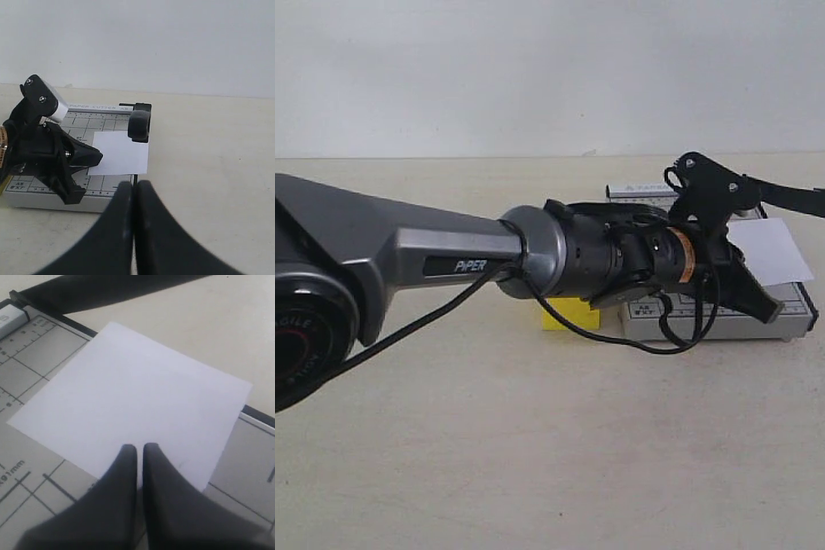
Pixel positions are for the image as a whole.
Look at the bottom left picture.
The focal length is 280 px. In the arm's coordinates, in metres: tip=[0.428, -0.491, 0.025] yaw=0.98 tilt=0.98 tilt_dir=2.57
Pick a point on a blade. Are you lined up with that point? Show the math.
Blade: pixel (101, 289)
Going straight down, the gripper lands at: (145, 487)
Error right in the picture ≈ -0.023 m
Error up in the picture ≈ 0.105 m
Picture right, in the arm's axes = (cos(yaw), sin(yaw)) = (cos(0.98), sin(0.98)) = (0.557, 0.830)
Picture up, in the arm's axes = (-sin(yaw), cos(yaw)) = (-0.830, 0.557)
Move = error right × picture right + error up × picture up = -0.023 × (0.557, 0.830) + 0.105 × (-0.830, 0.557) = (-0.100, 0.039) m
New position = tip + move = (0.428, -0.491) + (-0.100, 0.039) = (0.328, -0.452) m
Length of the move = √((-0.100)² + 0.039²) = 0.107 m
Lined up (within 0.02 m)? 0.107 ≥ 0.02, so no
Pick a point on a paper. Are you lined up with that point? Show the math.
Paper: pixel (130, 390)
Going straight down, the gripper lands at: (145, 487)
Error right in the picture ≈ -0.008 m
Error up in the picture ≈ 0.064 m
Picture right, in the arm's axes = (cos(yaw), sin(yaw)) = (cos(0.98), sin(0.98)) = (0.557, 0.830)
Picture up, in the arm's axes = (-sin(yaw), cos(yaw)) = (-0.830, 0.557)
Move = error right × picture right + error up × picture up = -0.008 × (0.557, 0.830) + 0.064 × (-0.830, 0.557) = (-0.058, 0.029) m
New position = tip + move = (0.428, -0.491) + (-0.058, 0.029) = (0.370, -0.462) m
Length of the move = √((-0.058)² + 0.029²) = 0.065 m
Lined up (within 0.02 m)? 0.065 ≥ 0.02, so no
